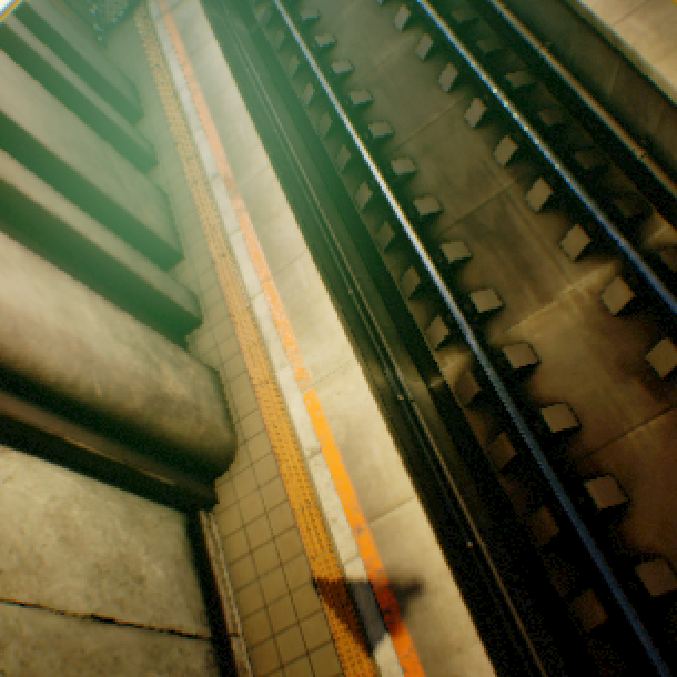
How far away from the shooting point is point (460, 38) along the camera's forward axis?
12086mm

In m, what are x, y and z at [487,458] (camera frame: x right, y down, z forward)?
(1.79, 1.48, 8.46)

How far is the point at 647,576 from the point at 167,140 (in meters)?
10.4

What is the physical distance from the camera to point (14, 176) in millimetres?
8051

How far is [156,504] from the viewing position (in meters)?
8.05

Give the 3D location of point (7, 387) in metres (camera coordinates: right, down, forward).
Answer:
(-3.10, 0.49, 6.60)

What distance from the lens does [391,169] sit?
11.3 metres

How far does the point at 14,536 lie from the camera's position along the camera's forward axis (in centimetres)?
602

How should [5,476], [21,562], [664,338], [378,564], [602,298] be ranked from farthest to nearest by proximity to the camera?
[602,298]
[664,338]
[378,564]
[5,476]
[21,562]

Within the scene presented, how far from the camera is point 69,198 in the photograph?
386 inches

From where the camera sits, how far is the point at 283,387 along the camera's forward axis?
353 inches

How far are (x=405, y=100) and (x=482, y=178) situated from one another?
2.46 metres

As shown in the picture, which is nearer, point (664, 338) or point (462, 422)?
point (664, 338)

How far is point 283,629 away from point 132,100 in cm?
1026

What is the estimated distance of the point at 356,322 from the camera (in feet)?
31.6

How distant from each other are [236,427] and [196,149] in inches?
218

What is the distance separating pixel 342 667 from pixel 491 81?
27.2 feet

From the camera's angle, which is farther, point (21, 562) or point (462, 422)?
point (462, 422)

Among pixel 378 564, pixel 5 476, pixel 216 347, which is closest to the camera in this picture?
pixel 5 476

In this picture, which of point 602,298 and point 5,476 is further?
point 602,298

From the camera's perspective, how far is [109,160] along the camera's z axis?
10881mm

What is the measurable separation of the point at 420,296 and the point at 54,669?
661 centimetres

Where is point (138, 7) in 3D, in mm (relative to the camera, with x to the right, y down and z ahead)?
(-4274, -6949, 15931)
